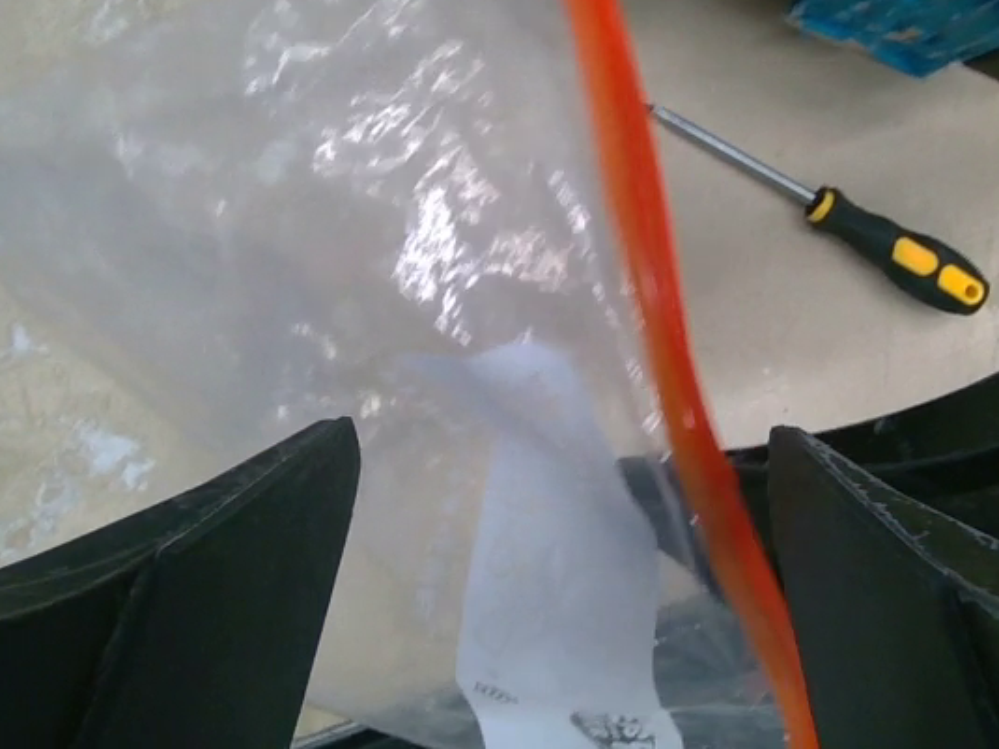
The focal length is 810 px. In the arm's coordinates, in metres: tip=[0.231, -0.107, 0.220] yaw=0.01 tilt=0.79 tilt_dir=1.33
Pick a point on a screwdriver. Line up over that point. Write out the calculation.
Screwdriver: pixel (923, 264)
Going straight down, the gripper lands at: (461, 323)
Gap right in the image ≈ 0.215 m
Gap up in the image ≈ 0.027 m
Image right, in the arm's axes = (cos(yaw), sin(yaw)) = (cos(0.01), sin(0.01)) = (1.000, 0.010)
Image up, in the arm's axes = (-sin(yaw), cos(yaw)) = (-0.010, 1.000)
Move = gap right · image right + gap up · image up = 0.215 · (1.000, 0.010) + 0.027 · (-0.010, 1.000) = (0.215, 0.029) m
New position = tip + move = (0.231, -0.107) + (0.215, 0.029) = (0.446, -0.078) m
Distance to move = √(0.215² + 0.029²) = 0.217 m
Already lined up (within 0.02 m)? 0.217 ≥ 0.02, so no
